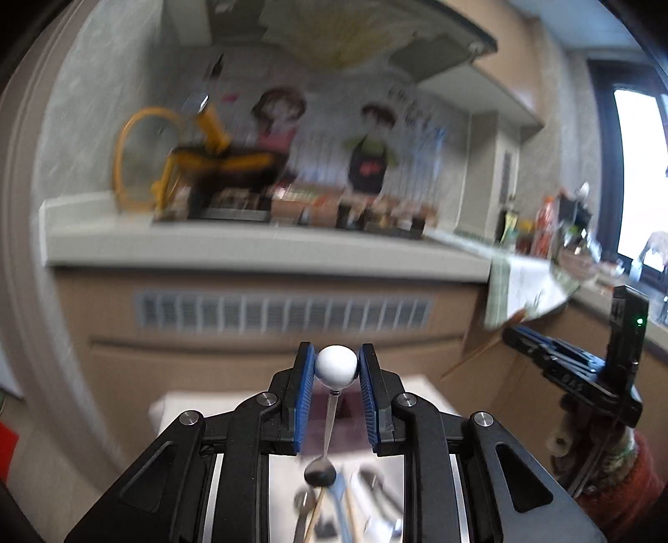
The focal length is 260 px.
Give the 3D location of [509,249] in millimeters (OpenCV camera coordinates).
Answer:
(767, -146, 936)

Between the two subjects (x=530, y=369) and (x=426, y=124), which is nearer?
(x=530, y=369)

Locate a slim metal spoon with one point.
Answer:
(329, 417)

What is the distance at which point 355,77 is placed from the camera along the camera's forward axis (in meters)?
0.803

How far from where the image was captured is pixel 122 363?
0.361 m

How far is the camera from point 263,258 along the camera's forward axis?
372mm

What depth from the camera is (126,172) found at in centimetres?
46.6

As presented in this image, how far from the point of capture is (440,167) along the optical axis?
105.8 cm

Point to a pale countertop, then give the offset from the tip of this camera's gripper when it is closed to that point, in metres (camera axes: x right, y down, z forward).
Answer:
(250, 244), offset (-0.123, -0.089, 0.228)

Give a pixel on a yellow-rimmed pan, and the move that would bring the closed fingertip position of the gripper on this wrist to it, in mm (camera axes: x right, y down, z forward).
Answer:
[217,166], offset (-244, -276, 327)

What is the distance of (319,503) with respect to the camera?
0.270 meters

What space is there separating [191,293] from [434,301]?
48.6 centimetres

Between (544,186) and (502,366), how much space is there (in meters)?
0.830

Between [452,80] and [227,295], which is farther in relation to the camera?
[452,80]

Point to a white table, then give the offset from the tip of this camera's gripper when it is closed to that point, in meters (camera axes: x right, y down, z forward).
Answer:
(417,386), offset (0.203, 0.219, 0.441)

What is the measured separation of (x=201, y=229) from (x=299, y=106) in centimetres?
75.2

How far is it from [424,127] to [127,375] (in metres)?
1.358

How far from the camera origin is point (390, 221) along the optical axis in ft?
2.449

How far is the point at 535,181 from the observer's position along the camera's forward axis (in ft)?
2.881

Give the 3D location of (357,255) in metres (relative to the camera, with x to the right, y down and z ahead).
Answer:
(0.037, -0.045, 0.418)

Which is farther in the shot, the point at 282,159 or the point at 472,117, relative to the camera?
the point at 472,117
